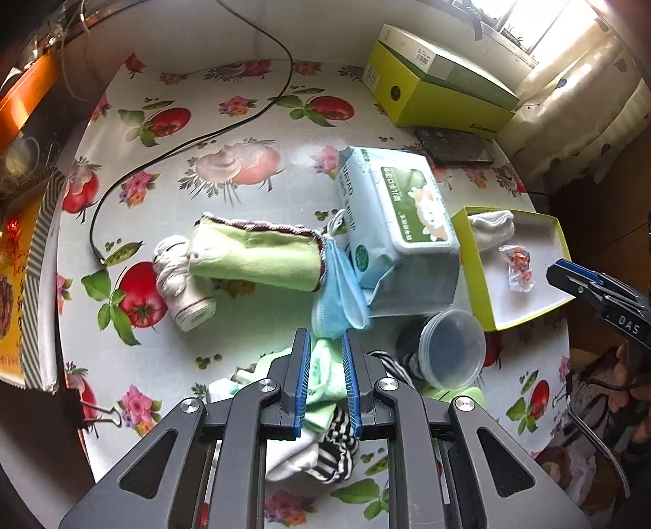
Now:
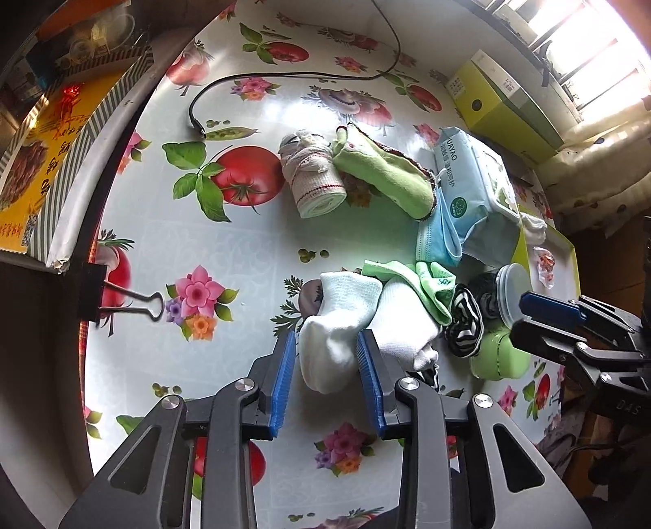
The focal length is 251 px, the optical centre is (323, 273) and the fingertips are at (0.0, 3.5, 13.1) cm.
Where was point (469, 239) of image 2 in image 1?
[378, 297]
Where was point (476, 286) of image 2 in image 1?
[406, 339]
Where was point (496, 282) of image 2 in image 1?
[420, 340]
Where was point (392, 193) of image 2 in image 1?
[263, 281]
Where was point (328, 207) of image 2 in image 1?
[205, 316]
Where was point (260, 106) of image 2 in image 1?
[143, 209]
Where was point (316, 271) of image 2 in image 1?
[215, 375]
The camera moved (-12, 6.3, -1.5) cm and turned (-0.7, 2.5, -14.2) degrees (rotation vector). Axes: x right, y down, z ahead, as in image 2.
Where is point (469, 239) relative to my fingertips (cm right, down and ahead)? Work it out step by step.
Same point in image 1: (378, 297)
Lens distortion: too large to triangulate
Depth by eye ≈ 22.6 cm
Right of the camera ≈ 15.1 cm
Down from the camera ≈ -3.5 cm
From the fingertips = (right, down, depth) - fingertips = (15.1, -3.5, 22.6) - (0.0, 3.5, 13.1) = (15.1, -7.0, 9.5) cm
If I closed now, would that point be between the fingertips? no
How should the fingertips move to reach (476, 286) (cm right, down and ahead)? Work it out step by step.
Same point in image 1: (406, 339)
Lens distortion: too large to triangulate
Depth by eye ≈ 24.5 cm
Right of the camera ≈ 17.2 cm
Down from the camera ≈ 1.5 cm
From the fingertips = (right, down, depth) - fingertips = (17.2, 1.5, 24.5) - (0.0, 3.5, 13.1) = (17.2, -2.0, 11.4) cm
If I closed now, would that point be between the fingertips? no
